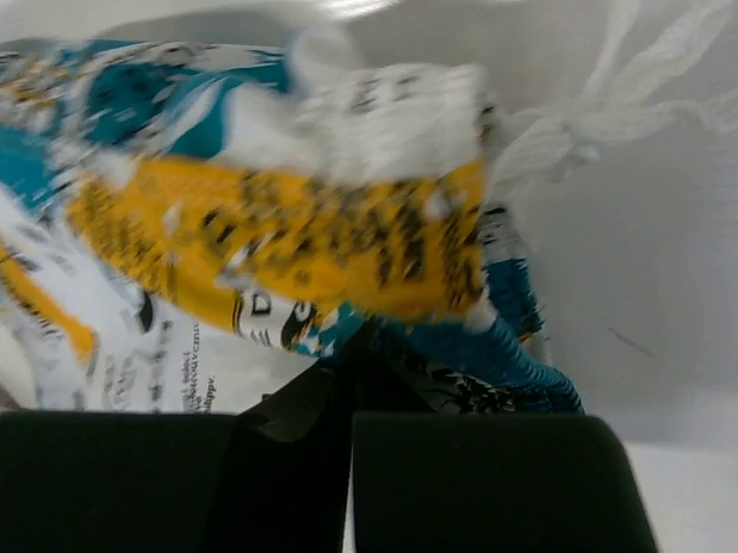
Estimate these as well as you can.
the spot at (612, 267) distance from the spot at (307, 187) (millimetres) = 93
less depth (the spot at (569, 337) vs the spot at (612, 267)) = spot at (612, 267)
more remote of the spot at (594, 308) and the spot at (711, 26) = spot at (594, 308)
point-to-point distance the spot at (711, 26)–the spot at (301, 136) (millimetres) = 93
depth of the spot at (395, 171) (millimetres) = 106
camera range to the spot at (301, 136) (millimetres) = 116
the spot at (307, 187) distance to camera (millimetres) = 113
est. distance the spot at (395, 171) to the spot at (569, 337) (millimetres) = 94
